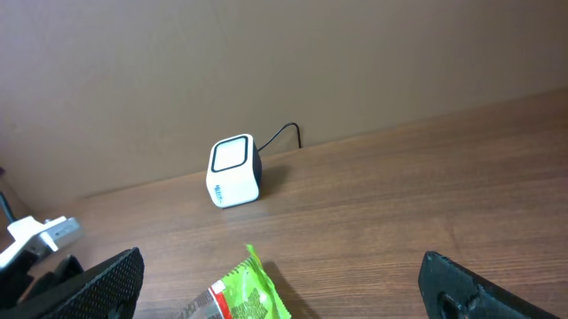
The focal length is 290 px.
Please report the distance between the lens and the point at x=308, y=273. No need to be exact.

32 cm

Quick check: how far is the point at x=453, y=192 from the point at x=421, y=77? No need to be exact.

26 cm

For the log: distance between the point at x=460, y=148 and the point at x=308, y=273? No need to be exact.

31 cm

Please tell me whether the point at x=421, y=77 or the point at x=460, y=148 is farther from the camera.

The point at x=421, y=77

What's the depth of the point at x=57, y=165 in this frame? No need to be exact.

79 cm

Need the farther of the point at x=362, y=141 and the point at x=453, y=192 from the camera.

The point at x=362, y=141

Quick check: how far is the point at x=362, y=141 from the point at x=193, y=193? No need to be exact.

37 cm

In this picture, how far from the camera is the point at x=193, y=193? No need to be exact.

61 cm

